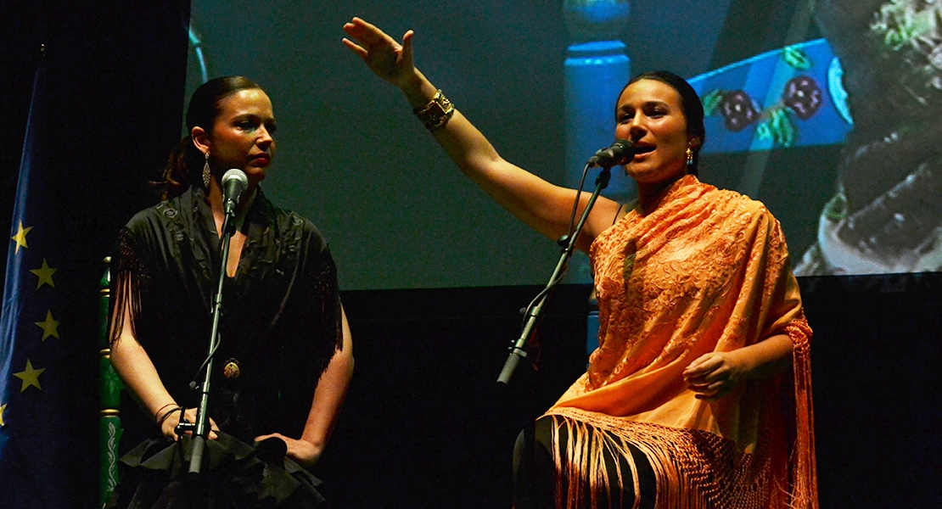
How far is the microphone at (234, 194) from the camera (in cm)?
461.3
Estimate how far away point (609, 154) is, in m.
4.78
